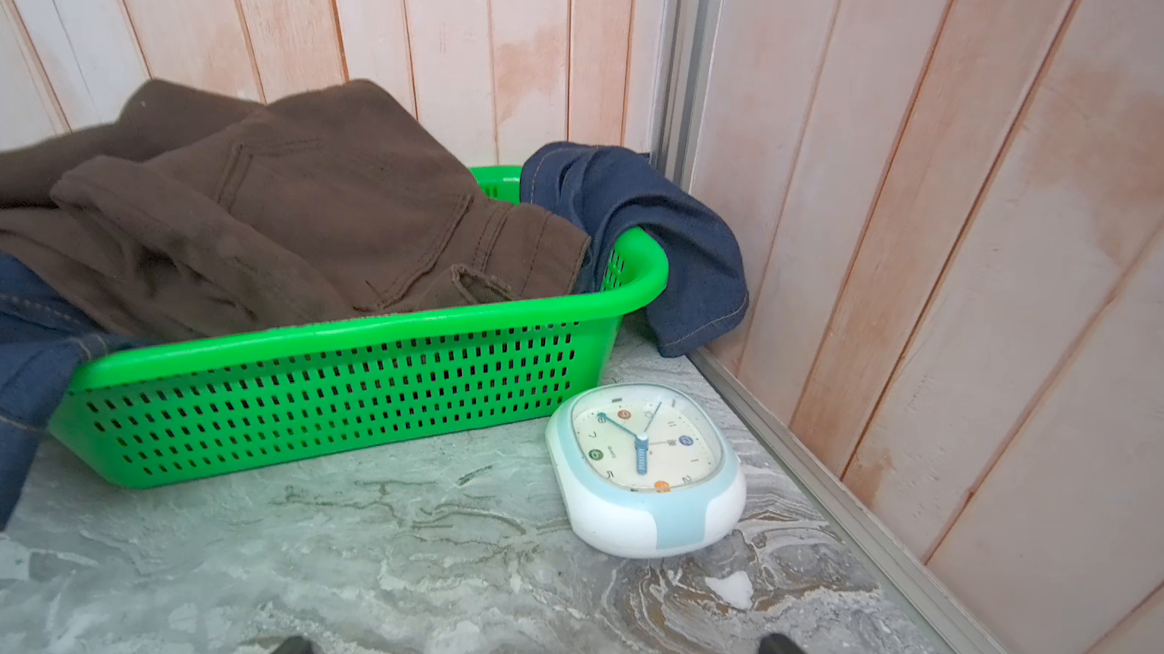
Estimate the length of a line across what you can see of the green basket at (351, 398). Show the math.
True size ≈ 27.9 cm
Edges: (69, 449), (633, 312)
Apparent size = sqrt((633 - 69)^2 + (449 - 312)^2) = 580 px
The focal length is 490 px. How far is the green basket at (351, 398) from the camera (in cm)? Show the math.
Distance from the camera = focal length * true size / apparent size = 490 * 27.9 / 580 = 23.6 cm
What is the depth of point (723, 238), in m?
0.356
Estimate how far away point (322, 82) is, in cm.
39.5
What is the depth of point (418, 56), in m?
0.402
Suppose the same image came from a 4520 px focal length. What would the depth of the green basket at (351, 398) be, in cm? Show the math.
Distance from the camera = focal length * true size / apparent size = 4520 * 27.9 / 580 = 217.4 cm
